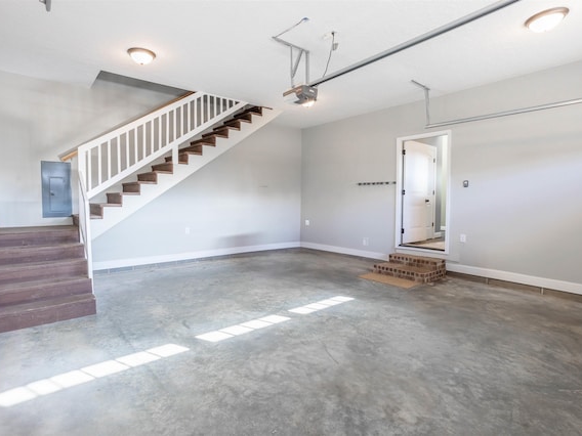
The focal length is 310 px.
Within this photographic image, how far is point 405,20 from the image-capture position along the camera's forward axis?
3024 mm

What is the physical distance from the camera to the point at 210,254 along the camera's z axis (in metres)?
6.41

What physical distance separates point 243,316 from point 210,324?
1.22ft

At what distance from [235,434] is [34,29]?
4.11m

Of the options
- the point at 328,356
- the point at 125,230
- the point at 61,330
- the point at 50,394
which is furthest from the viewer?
the point at 125,230

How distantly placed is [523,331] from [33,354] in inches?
170

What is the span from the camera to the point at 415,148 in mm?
6053

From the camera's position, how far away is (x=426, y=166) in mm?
6464

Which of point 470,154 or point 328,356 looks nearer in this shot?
point 328,356

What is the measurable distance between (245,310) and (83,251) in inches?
85.0

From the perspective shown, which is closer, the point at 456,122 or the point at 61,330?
the point at 61,330

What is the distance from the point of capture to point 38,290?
3234 millimetres

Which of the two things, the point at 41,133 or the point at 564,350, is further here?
the point at 41,133

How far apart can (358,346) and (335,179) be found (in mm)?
4842

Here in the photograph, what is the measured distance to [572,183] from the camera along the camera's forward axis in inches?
158

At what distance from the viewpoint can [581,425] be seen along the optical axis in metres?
1.77

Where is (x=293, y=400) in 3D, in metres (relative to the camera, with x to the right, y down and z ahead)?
(0.02, 1.14, 1.95)

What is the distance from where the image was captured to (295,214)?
25.8 ft

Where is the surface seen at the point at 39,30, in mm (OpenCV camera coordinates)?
(-2569, -1920, 3146)

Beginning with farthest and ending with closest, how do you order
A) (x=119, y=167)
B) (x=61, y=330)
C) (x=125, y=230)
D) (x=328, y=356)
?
(x=125, y=230) > (x=119, y=167) > (x=61, y=330) > (x=328, y=356)

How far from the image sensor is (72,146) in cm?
490

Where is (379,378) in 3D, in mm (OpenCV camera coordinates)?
(620, 1123, 2214)

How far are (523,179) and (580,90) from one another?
121cm
